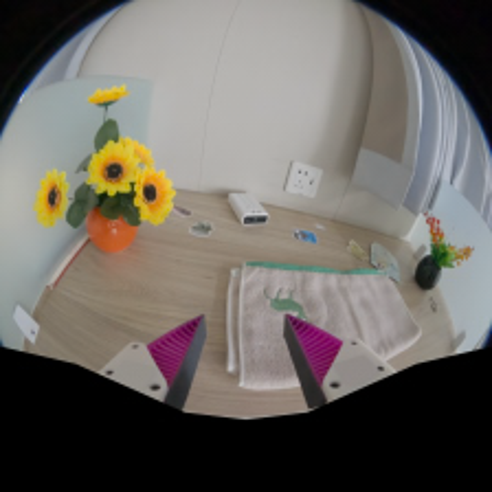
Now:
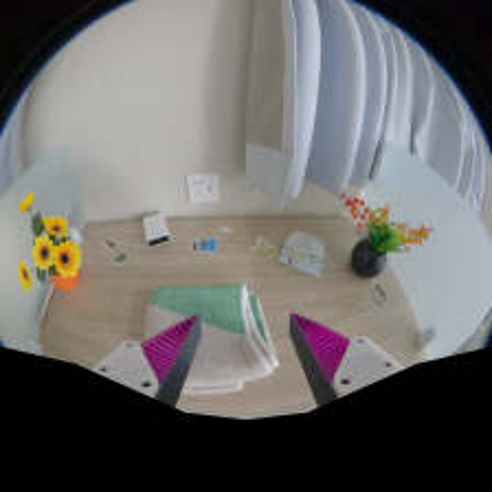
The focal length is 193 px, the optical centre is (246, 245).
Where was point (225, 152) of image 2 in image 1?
[334, 152]
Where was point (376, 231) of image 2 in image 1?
[438, 248]
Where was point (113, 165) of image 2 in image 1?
[210, 125]
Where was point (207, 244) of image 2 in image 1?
[307, 236]
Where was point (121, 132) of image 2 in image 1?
[234, 93]
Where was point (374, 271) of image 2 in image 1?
[431, 284]
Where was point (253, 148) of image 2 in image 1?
[371, 155]
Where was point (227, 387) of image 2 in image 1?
hidden
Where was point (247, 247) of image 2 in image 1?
[343, 246]
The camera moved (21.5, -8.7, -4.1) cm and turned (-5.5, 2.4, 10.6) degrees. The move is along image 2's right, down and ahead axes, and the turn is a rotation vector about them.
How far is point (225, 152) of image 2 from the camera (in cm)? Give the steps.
Same point in image 1: (334, 152)
Lens distortion: too large to triangulate
Depth ≈ 44.8 cm
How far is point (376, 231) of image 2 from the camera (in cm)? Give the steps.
Same point in image 1: (438, 248)
Lens distortion: too large to triangulate
Depth ≈ 37.5 cm
